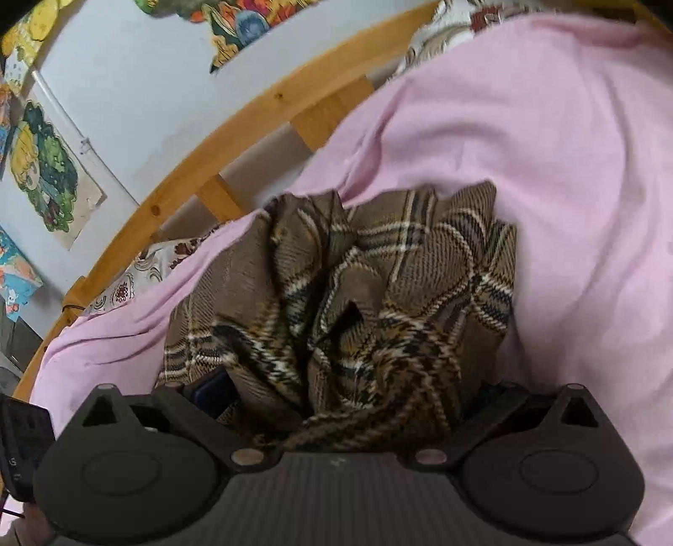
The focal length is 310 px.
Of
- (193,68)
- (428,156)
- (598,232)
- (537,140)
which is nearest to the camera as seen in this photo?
(598,232)

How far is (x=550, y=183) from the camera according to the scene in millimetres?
108

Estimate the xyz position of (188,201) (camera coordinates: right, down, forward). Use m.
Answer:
(-0.263, -0.161, 0.476)

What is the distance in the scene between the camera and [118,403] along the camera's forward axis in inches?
2.58

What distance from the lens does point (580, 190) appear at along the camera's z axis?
0.315 ft

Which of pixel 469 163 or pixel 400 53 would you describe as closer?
pixel 469 163

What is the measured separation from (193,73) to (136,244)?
1.092 ft

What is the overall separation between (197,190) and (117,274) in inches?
12.01

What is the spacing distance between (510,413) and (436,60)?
0.230m

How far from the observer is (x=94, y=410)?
0.062m

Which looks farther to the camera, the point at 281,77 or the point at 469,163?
the point at 281,77

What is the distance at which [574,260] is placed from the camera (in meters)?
0.087

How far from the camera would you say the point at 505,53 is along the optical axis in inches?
5.23

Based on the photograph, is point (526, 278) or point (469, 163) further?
point (469, 163)

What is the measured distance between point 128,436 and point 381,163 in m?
0.238

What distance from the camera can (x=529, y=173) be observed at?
0.387 ft

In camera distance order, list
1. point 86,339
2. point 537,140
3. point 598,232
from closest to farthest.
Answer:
point 598,232 < point 537,140 < point 86,339

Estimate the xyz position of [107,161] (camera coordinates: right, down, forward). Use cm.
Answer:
(-47.0, -26.7, 45.5)

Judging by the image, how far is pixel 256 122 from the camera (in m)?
0.369

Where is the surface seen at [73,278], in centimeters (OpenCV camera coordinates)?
(-76.4, -4.6, 64.8)

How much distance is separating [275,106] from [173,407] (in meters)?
0.400

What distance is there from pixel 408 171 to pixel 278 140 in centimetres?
28.3

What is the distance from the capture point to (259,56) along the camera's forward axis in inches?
14.09
